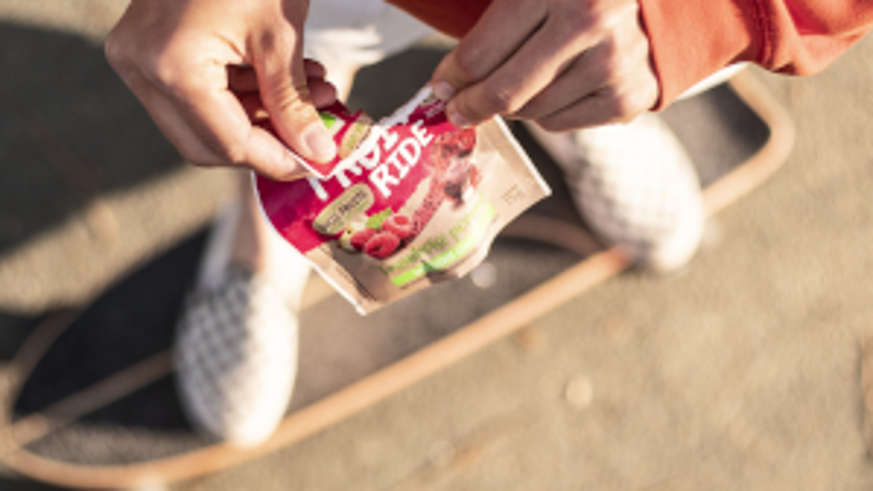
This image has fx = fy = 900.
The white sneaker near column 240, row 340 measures 10.4 centimeters across.
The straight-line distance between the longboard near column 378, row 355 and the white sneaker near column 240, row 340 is 12.8 centimeters.
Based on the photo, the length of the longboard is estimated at 77.7 centimeters.
